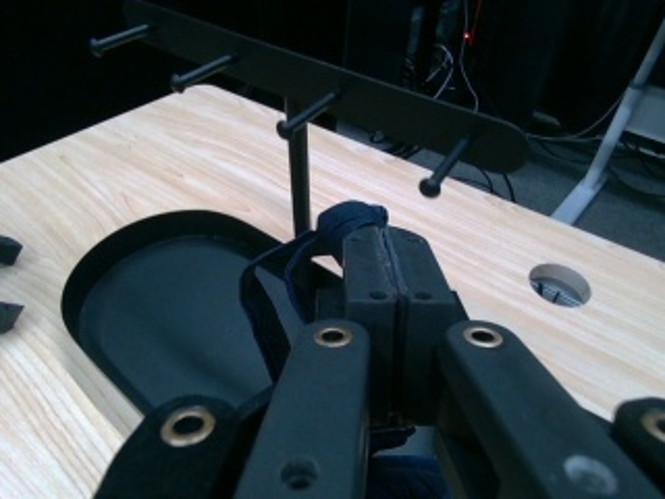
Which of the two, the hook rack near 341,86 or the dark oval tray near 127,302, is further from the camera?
dark oval tray
